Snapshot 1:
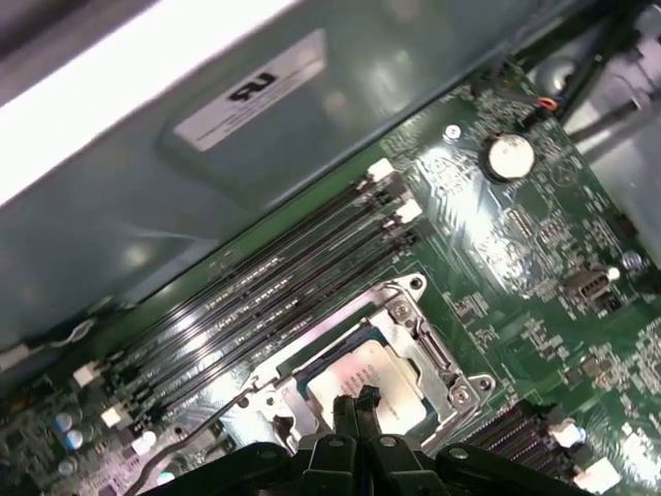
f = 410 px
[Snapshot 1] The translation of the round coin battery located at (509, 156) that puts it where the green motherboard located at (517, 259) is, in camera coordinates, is 0.01 metres to the right, 0.05 metres down and 0.01 metres forward.
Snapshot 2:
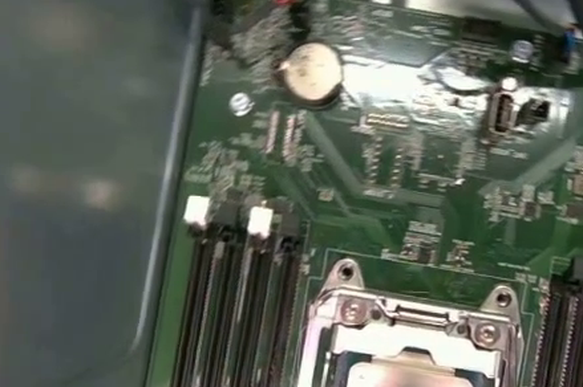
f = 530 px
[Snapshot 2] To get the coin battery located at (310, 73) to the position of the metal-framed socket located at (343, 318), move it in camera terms 0.01 metres to the right, 0.08 metres down and 0.00 metres forward.
